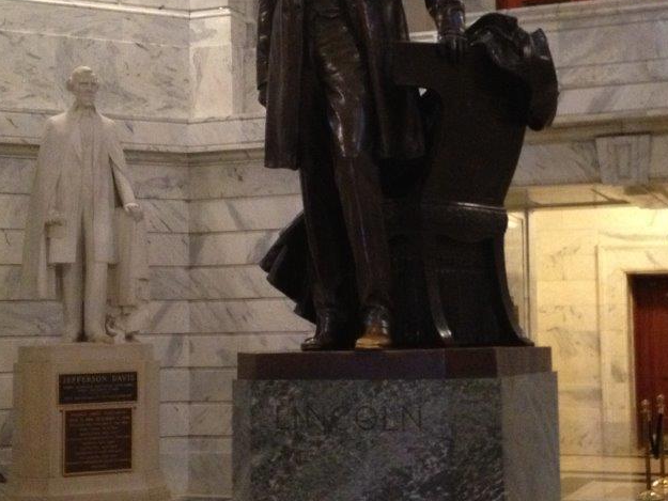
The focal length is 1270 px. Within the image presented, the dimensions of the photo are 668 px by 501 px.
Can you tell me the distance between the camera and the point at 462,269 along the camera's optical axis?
4.47 m

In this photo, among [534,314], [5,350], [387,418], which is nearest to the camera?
[387,418]

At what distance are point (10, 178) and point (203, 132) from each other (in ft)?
5.85

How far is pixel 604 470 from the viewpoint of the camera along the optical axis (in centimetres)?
1307

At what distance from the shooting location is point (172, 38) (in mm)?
12123

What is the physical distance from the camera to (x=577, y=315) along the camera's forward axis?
15793 mm

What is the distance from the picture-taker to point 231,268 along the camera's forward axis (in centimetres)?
1170

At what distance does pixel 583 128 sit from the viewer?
1048 centimetres

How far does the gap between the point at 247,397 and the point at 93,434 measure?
548cm

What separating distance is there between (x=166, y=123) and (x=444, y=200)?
7.76 m

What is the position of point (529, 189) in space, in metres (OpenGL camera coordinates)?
(1.68, 0.52, -10.87)

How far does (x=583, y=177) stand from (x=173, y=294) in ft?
12.7

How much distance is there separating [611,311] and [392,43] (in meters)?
12.0

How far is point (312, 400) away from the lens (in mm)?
4021

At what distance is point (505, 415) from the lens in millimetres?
3911

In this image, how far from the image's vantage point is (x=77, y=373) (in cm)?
934

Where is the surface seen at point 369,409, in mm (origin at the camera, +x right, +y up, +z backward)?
(110, -492, -3935)

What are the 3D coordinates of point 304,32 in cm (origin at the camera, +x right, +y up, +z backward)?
(-10, 74, -434)

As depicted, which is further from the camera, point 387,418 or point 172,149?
point 172,149

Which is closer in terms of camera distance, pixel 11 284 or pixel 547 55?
pixel 547 55

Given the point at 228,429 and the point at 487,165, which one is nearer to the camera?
the point at 487,165

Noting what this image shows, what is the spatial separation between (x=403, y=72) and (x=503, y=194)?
74 cm

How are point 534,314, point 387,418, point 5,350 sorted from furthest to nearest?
point 534,314, point 5,350, point 387,418
